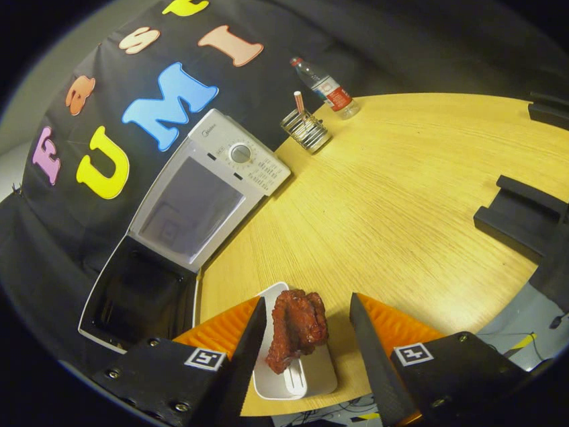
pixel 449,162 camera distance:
19 centimeters
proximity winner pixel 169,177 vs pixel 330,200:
pixel 330,200
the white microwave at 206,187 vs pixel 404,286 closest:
pixel 404,286
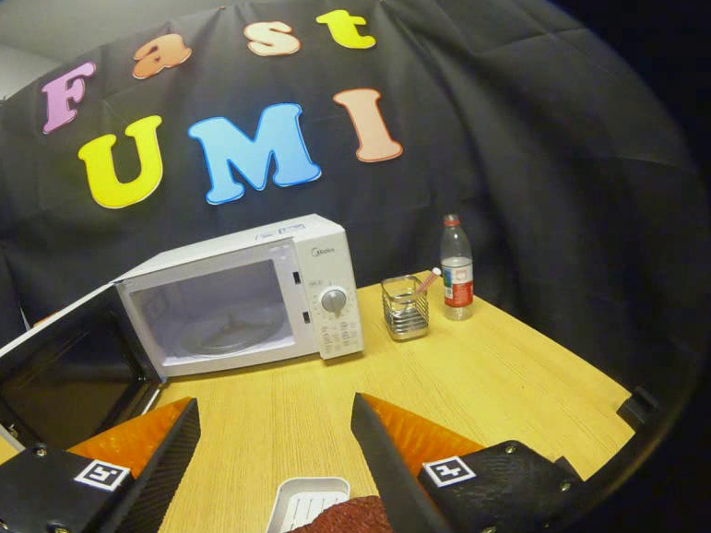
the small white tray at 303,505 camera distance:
19 centimeters
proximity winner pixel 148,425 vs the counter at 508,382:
pixel 148,425
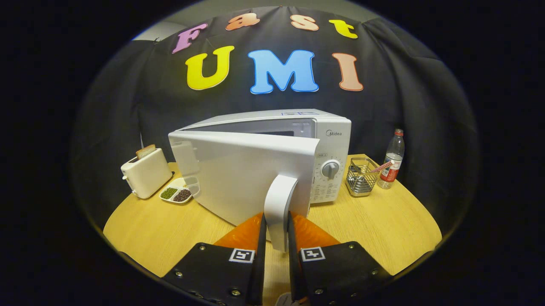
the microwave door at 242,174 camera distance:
15 centimeters
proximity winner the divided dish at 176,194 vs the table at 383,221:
the table
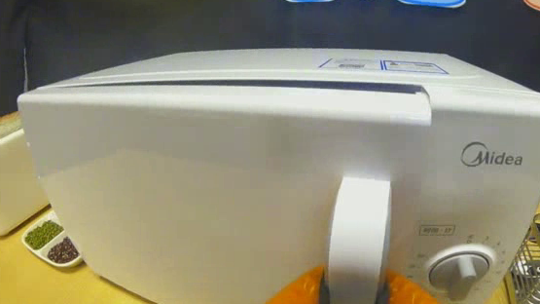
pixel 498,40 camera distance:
44 centimeters
